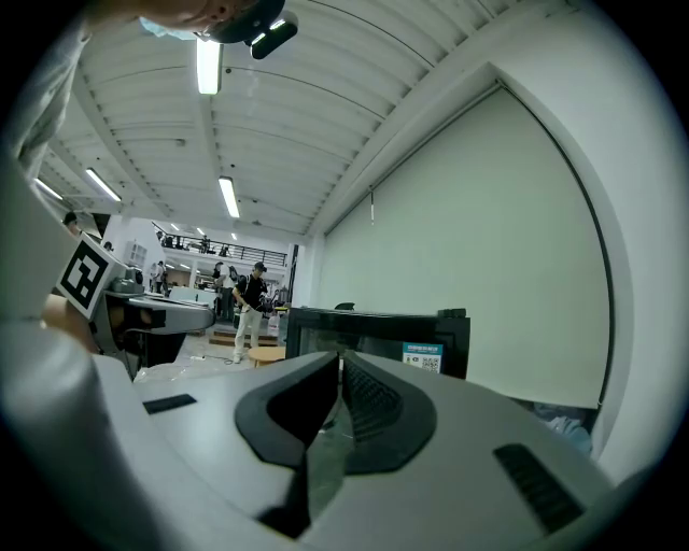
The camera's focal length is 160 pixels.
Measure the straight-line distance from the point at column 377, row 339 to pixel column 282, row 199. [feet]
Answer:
10.5 feet.
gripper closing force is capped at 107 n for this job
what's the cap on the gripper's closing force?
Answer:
107 n
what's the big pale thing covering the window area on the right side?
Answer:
a roller blind
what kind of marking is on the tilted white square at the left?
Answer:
a black and white fiducial-style pattern
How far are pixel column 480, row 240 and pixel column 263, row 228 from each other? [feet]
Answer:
13.8 feet.
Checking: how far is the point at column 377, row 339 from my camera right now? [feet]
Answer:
0.9 feet.
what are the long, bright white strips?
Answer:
they're lights on the ceiling.
